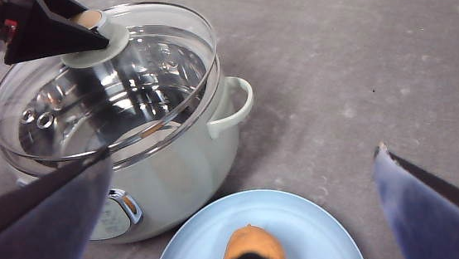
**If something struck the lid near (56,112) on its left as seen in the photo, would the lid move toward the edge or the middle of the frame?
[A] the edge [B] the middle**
[B]

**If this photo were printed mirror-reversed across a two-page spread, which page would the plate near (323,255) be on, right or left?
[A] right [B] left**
[B]

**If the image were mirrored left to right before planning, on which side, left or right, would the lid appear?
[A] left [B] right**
[B]

